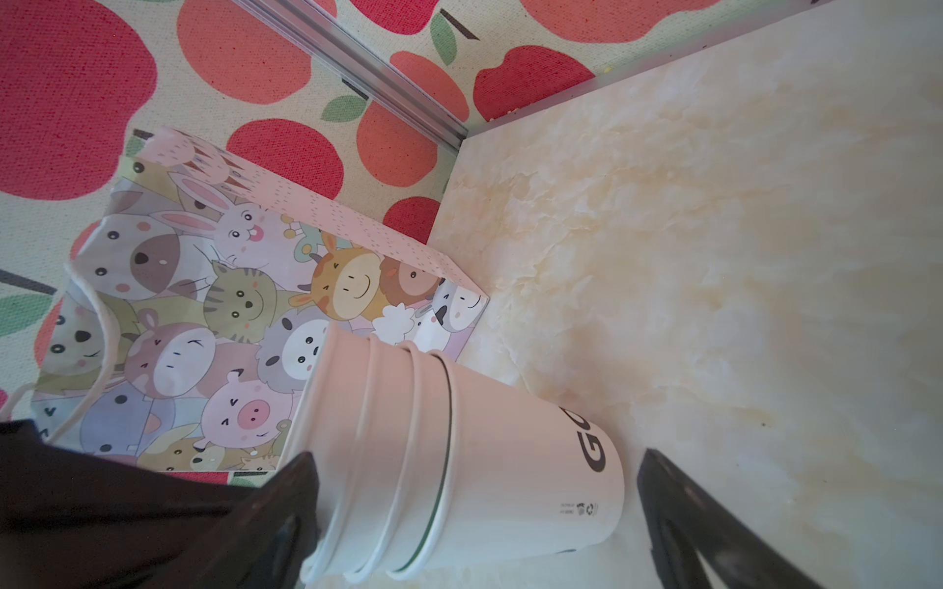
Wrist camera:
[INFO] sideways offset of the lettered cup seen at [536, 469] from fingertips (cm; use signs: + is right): +2.7
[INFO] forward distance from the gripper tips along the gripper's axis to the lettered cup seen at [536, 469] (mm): 31
